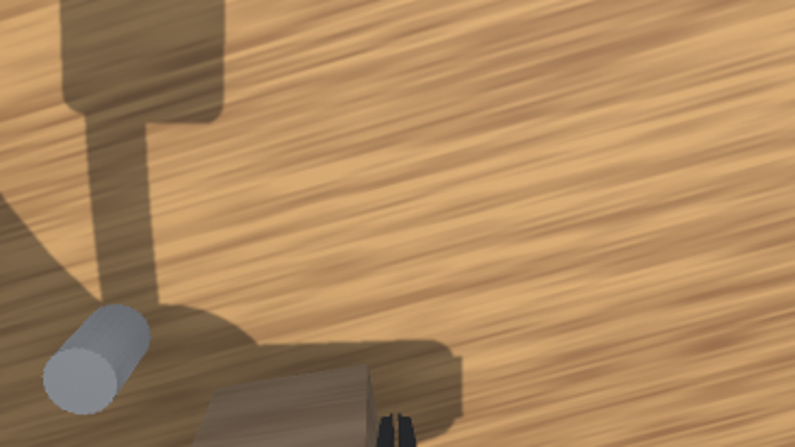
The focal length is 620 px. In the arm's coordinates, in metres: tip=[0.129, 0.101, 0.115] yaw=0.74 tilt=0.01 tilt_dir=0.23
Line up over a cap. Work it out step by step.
Cap: pixel (96, 359)
Where the gripper would land: (392, 347)
Gap right in the image: about -0.075 m
Gap up in the image: about 0.013 m
Image right, in the arm's axes = (cos(yaw), sin(yaw)) = (cos(0.74), sin(0.74)) = (0.738, 0.674)
Image up, in the arm's axes = (-sin(yaw), cos(yaw)) = (-0.674, 0.738)
Move = gap right * image right + gap up * image up = -0.075 * (0.738, 0.674) + 0.013 * (-0.674, 0.738) = (-0.064, -0.041) m
New position = tip + move = (0.129, 0.101) + (-0.064, -0.041) = (0.065, 0.060) m
Distance to move = sqrt((-0.064)^2 + (-0.041)^2) = 0.076 m
Lined up before the move (within 0.02 m)? 0.076 >= 0.02, so no
